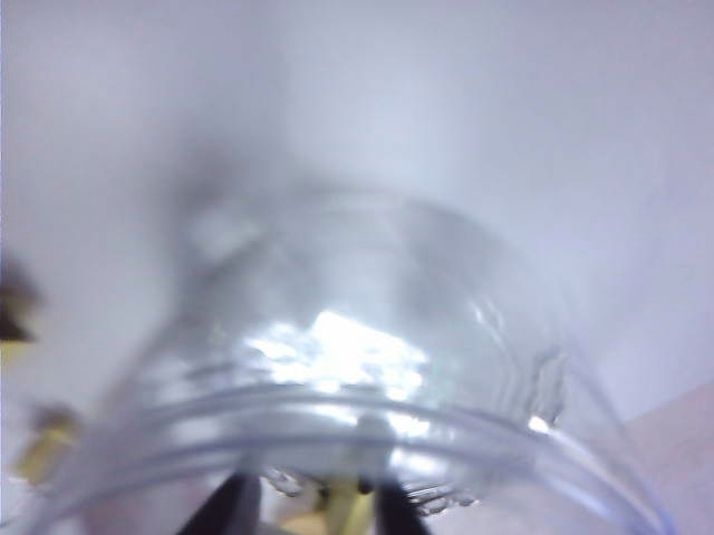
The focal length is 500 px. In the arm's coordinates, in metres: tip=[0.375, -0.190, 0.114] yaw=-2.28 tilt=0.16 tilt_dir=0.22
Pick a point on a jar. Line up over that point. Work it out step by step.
Jar: pixel (368, 368)
Going straight down, the gripper lands at: (345, 374)
Error right in the image: about 0.005 m
Error up in the image: about 0.002 m
Image right, in the arm's axes = (cos(yaw), sin(yaw)) = (cos(-2.28), sin(-2.28)) = (-0.651, -0.759)
Image up, in the arm's axes = (-sin(yaw), cos(yaw)) = (0.759, -0.651)
Move = error right * image right + error up * image up = 0.005 * (-0.651, -0.759) + 0.002 * (0.759, -0.651) = (-0.002, -0.005) m
Goal = tip + move = (0.375, -0.190) + (-0.002, -0.005) = (0.373, -0.195) m
Distance to move = sqrt((-0.002)^2 + (-0.005)^2) = 0.005 m
Lined up before moving (within 0.02 m)? 0.005 < 0.02, so yes
